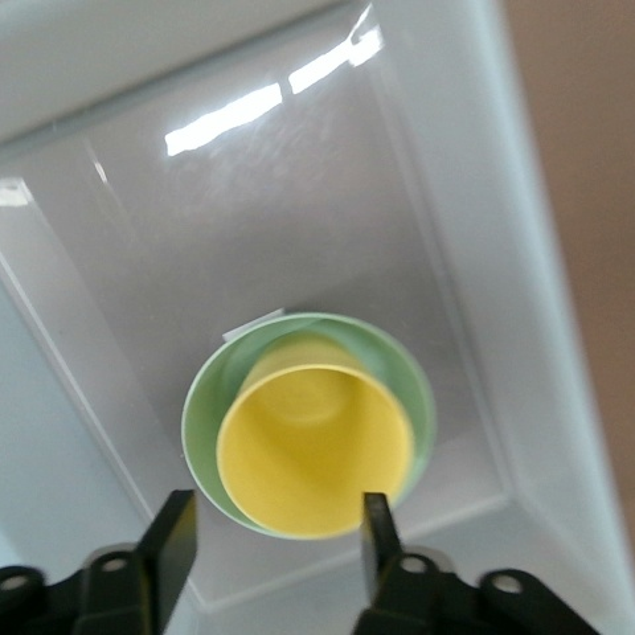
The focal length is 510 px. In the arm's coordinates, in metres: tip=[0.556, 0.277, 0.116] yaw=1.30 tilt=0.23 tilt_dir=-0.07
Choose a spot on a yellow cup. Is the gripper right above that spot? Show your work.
Yellow cup: at (314, 435)
Going straight down, the gripper lands at: (280, 379)
Gap right in the picture ≈ 0.016 m
Gap up in the picture ≈ -0.024 m
Picture right, in the arm's axes = (cos(yaw), sin(yaw)) = (cos(1.30), sin(1.30)) = (0.267, 0.964)
Picture up, in the arm's axes = (-sin(yaw), cos(yaw)) = (-0.964, 0.267)
Move = gap right × picture right + gap up × picture up = 0.016 × (0.267, 0.964) + (-0.024) × (-0.964, 0.267) = (0.027, 0.009) m
New position = tip + move = (0.556, 0.277) + (0.027, 0.009) = (0.583, 0.286) m
Distance to move = √(0.027² + 0.009²) = 0.028 m
Lined up (within 0.02 m)? 0.028 ≥ 0.02, so no
